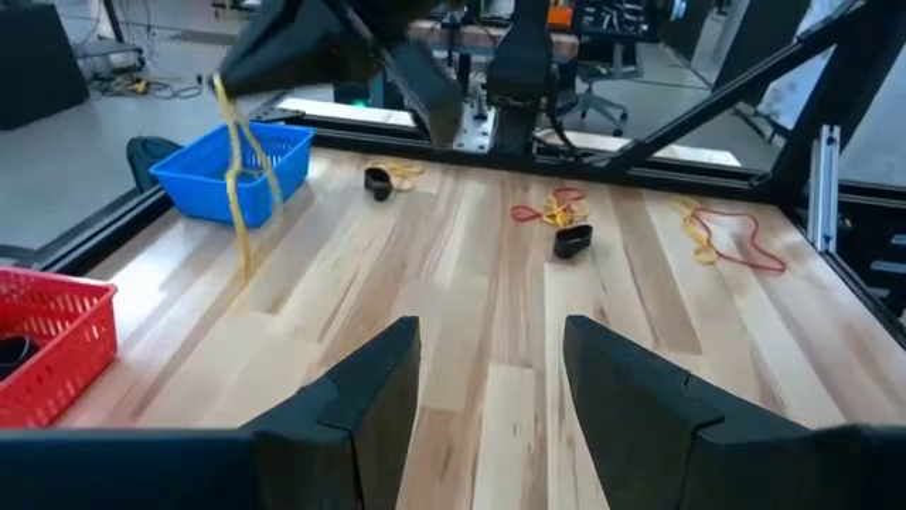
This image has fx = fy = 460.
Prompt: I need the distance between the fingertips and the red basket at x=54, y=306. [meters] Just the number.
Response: 0.365

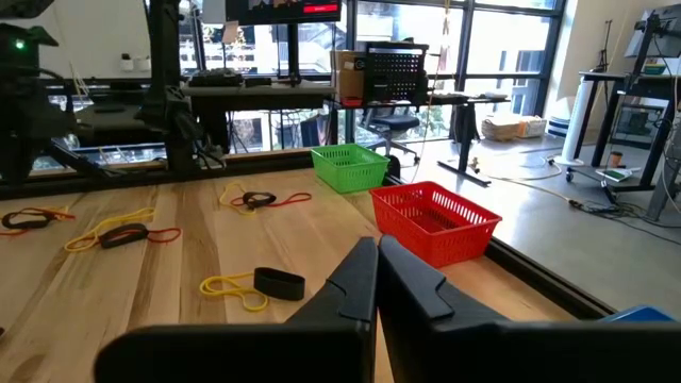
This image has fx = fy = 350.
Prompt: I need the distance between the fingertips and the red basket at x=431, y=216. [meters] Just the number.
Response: 0.434

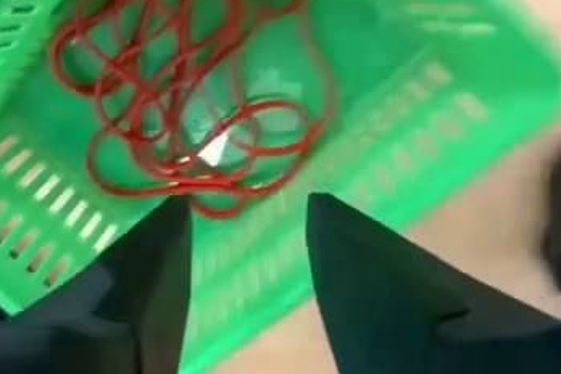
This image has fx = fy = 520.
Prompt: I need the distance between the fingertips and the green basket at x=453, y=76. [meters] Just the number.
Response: 0.074

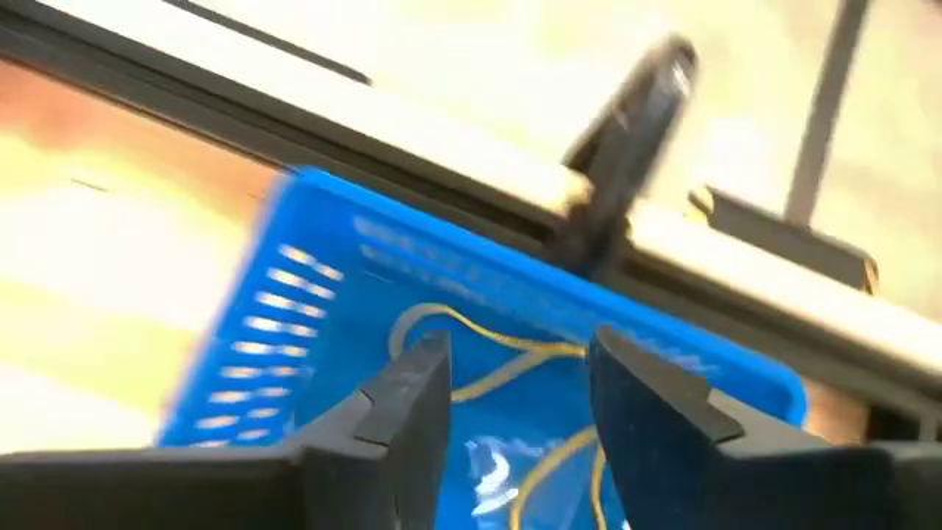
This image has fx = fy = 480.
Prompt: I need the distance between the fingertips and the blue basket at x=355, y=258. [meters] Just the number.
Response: 0.082

